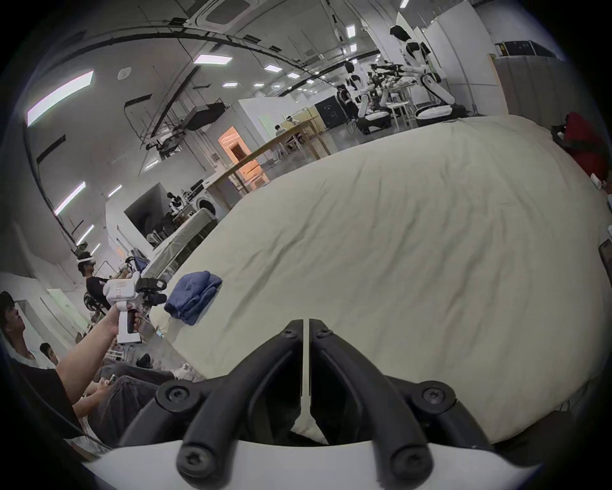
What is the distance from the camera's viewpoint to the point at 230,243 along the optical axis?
0.70 meters

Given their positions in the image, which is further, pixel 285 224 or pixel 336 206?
pixel 285 224

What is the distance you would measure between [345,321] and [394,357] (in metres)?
0.08

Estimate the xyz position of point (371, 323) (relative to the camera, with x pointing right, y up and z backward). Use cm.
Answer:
(8.2, -9.7, -20.2)

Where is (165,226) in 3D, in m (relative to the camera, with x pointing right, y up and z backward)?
(-5.295, 0.710, -5.446)

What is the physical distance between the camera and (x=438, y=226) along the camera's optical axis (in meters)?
0.25

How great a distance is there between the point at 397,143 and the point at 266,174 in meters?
5.88

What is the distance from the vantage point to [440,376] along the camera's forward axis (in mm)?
114

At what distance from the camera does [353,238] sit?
33.9 centimetres

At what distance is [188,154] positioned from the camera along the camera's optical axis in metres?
6.23

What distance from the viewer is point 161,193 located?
5.46m

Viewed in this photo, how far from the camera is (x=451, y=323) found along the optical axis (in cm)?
14.5

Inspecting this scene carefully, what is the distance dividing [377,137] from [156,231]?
7.37 meters

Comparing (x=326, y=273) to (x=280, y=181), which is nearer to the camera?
(x=326, y=273)

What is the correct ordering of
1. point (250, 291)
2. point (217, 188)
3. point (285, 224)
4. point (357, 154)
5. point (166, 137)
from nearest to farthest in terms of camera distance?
point (250, 291) < point (285, 224) < point (357, 154) < point (217, 188) < point (166, 137)

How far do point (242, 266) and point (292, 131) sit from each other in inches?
65.32

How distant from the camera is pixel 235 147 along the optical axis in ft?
22.11

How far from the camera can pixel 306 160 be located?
13.488ft

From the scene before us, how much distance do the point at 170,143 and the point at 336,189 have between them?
8.36 metres

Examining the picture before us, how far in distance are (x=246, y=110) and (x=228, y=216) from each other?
6.79 meters

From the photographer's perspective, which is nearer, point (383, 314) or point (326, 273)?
point (383, 314)

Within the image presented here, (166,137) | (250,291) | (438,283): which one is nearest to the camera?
(438,283)

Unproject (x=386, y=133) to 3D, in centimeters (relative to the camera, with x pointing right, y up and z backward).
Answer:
(143.6, 199.3, -261.8)
